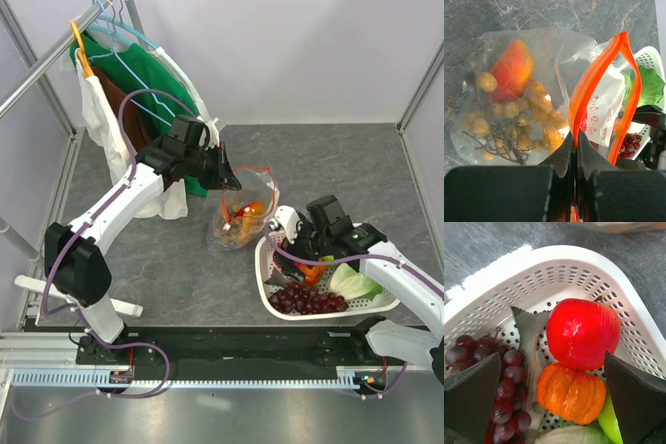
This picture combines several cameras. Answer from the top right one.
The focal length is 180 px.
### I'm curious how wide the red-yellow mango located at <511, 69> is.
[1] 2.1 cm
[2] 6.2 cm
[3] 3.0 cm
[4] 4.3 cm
2

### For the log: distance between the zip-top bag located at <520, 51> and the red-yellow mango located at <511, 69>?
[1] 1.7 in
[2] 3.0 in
1

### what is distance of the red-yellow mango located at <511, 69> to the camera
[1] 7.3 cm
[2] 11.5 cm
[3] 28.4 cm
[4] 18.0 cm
3

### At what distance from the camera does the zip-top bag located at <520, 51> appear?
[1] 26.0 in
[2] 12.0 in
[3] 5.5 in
2

